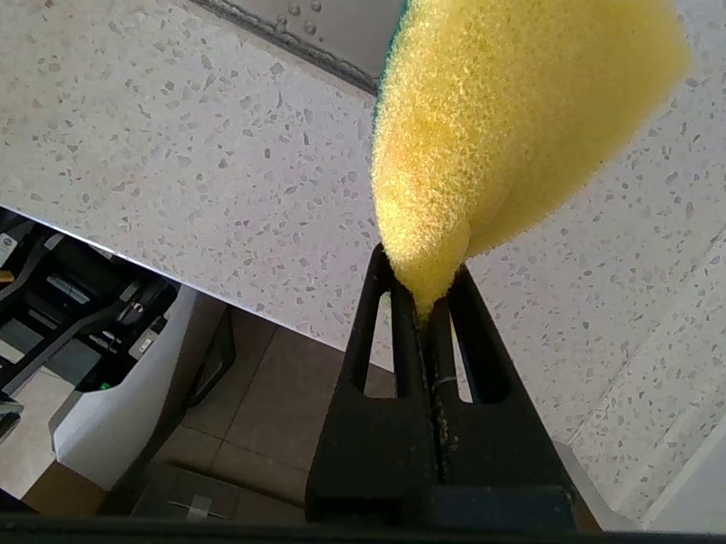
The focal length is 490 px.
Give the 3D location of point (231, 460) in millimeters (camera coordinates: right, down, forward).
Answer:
(-337, 481, 1252)

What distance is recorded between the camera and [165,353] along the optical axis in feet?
3.02

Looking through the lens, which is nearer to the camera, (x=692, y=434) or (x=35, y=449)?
(x=692, y=434)

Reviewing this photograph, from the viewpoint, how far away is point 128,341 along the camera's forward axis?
0.98 meters

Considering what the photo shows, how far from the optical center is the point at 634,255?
21.3 centimetres

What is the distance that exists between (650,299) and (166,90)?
223mm

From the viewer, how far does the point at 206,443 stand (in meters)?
1.24

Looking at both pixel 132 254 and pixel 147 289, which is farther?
pixel 147 289

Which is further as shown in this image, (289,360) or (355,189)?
(289,360)

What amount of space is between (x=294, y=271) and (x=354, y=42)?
9.5 cm

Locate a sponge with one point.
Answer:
[504,113]

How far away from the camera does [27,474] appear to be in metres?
1.03

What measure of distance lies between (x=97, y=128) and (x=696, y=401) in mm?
256

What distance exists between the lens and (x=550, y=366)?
22.9cm

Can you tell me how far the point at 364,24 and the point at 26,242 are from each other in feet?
3.01

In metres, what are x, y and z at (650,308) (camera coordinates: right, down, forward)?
(0.131, 0.017, 0.221)

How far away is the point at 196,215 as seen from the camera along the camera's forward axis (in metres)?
0.20

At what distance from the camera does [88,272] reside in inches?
36.22
